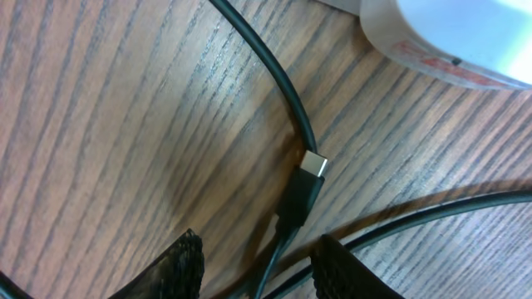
Input: To start with the rightmost of the two items in the image, which should the arm pick up, the socket at (449, 41) or the charger at (302, 189)?
Output: The socket.
Input: Seen from the camera, does reaching the charger at (302, 189) from its right put the hand between the socket at (449, 41) and the charger at (302, 189)?
Output: Yes.
Input: Treating the image as a 2D array with row 0 at the bottom, is the charger at (302, 189) in a higher-numbered row than the socket at (449, 41)?
Output: No.
Input: Suppose the image is mirrored top-to-bottom; is the socket at (449, 41) then positioned lower in it than the charger at (302, 189)?
Output: Yes.
